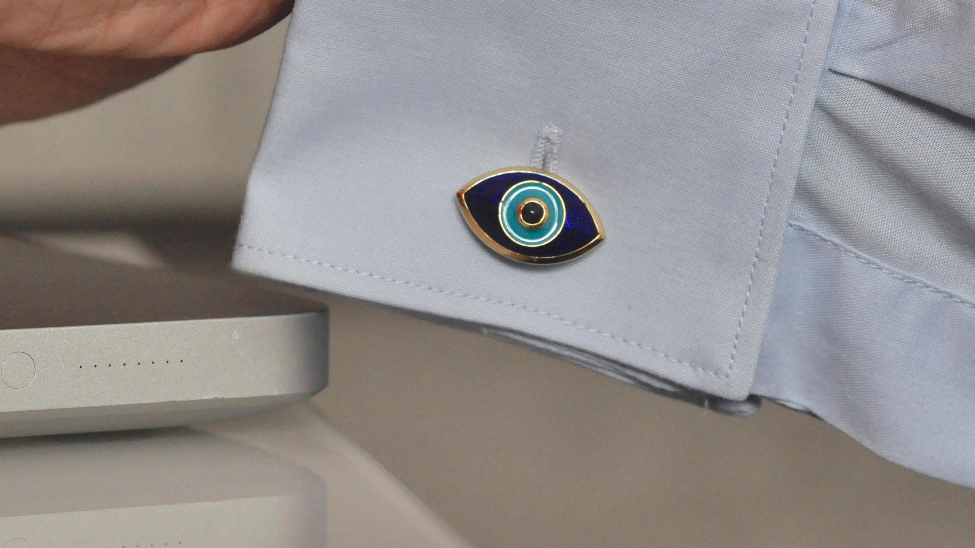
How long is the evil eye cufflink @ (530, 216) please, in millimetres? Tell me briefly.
A ruler laid along the evil eye cufflink @ (530, 216) would read about 21 mm.
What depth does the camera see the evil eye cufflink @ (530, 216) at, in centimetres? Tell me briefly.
The estimated depth of the evil eye cufflink @ (530, 216) from the camera is 22.8 cm.
